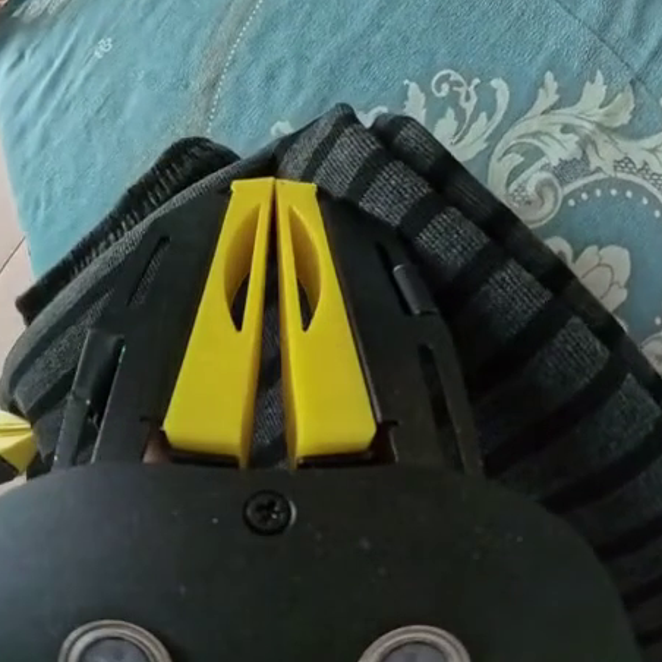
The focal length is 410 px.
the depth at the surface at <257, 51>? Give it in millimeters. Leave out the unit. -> 256
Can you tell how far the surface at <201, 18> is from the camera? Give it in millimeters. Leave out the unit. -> 270
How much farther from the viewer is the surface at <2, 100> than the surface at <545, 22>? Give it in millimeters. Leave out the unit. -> 178
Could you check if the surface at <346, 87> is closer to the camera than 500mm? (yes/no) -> Yes
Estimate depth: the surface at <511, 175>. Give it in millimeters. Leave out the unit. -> 213
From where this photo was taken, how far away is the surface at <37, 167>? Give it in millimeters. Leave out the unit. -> 347
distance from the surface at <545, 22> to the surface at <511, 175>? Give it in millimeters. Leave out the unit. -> 105
